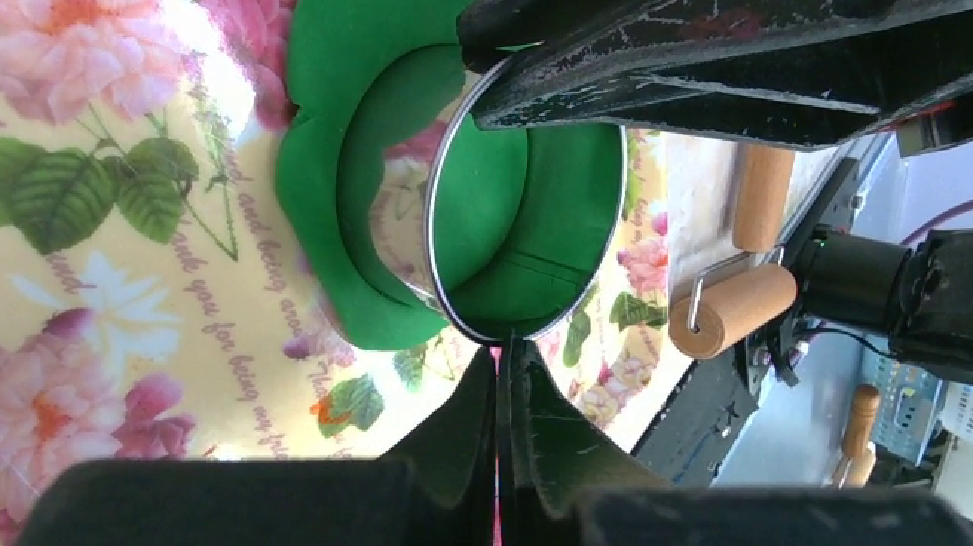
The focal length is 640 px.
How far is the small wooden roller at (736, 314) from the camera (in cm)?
30.9
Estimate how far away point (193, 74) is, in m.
0.115
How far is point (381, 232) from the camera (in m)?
0.134
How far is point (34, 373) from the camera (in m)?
0.109
